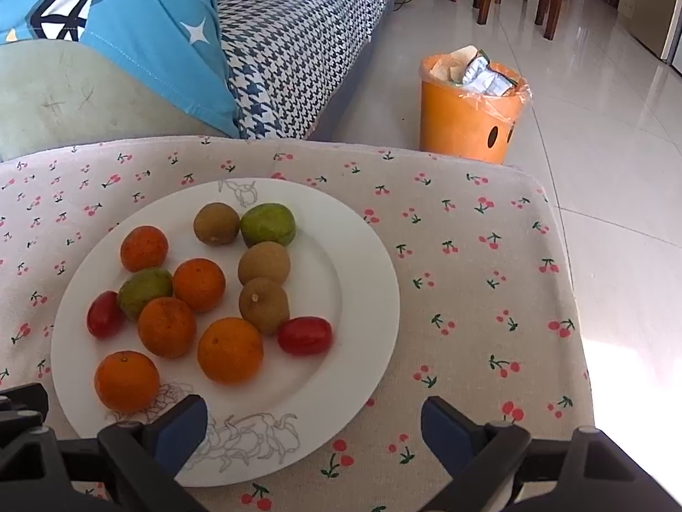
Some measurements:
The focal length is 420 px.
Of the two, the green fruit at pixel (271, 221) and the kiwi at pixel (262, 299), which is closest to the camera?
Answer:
The kiwi
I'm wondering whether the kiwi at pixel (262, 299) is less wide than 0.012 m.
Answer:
No
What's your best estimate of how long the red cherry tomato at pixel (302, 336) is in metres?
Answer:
About 0.027 m
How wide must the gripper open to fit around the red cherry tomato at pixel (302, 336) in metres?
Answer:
About 0.019 m
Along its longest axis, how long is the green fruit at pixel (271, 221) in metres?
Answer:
About 0.032 m
